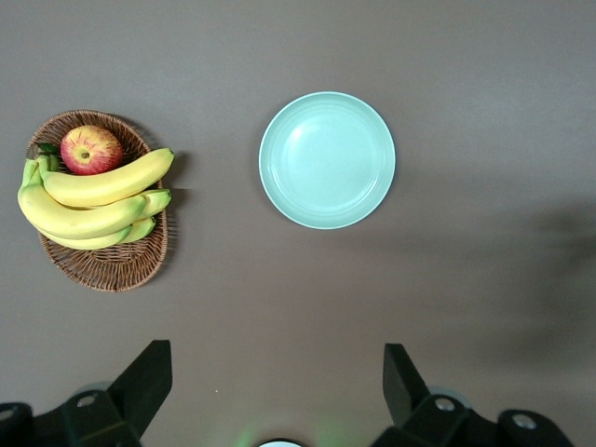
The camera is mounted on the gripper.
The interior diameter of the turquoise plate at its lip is 18.5 centimeters.
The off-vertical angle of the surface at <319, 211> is 70°.
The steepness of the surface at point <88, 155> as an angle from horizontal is 10°.
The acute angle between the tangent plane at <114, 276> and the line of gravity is 57°.
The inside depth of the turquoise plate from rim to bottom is 2.0 centimeters.
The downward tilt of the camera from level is 76°.
